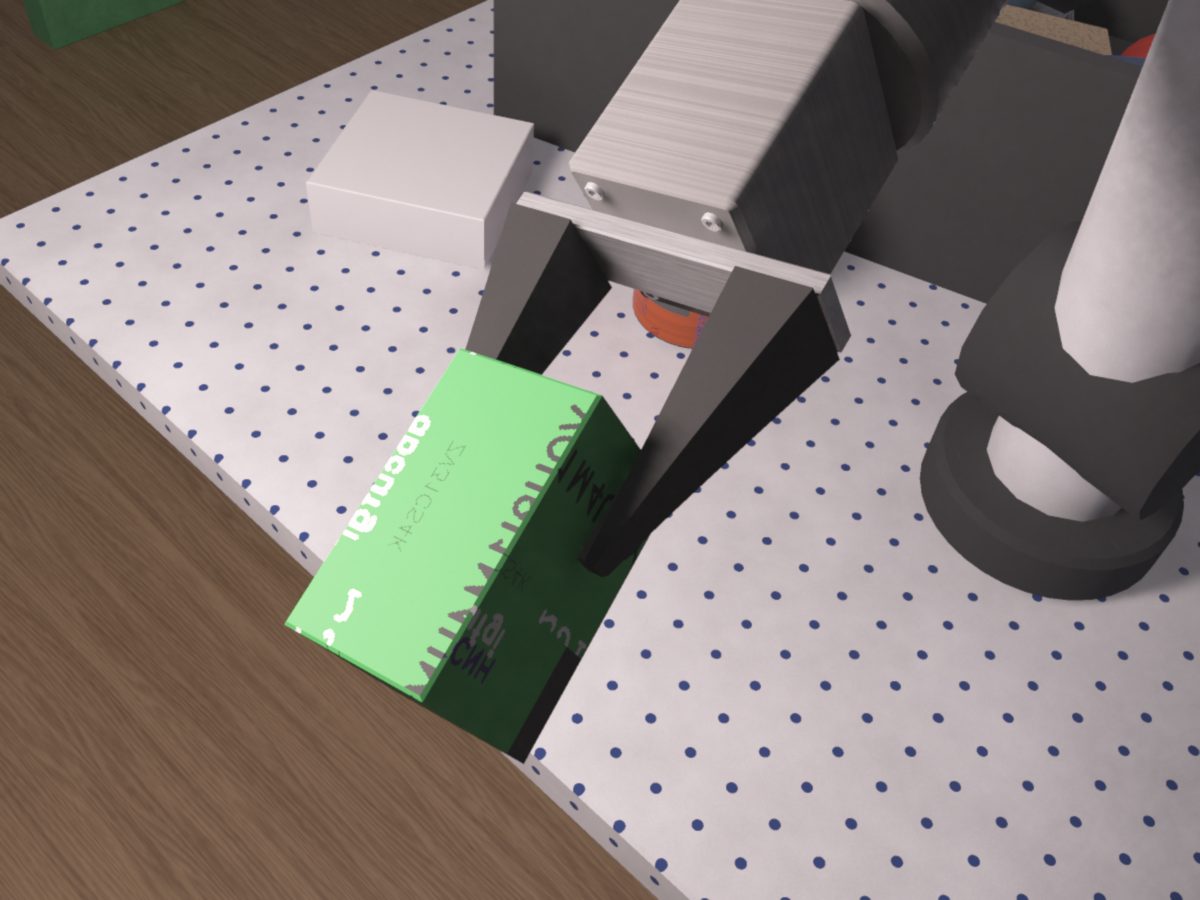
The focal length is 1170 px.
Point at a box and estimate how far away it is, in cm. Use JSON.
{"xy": [479, 552], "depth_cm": 23.7}
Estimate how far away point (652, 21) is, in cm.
72.0
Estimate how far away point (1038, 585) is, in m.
0.586
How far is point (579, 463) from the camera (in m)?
0.246
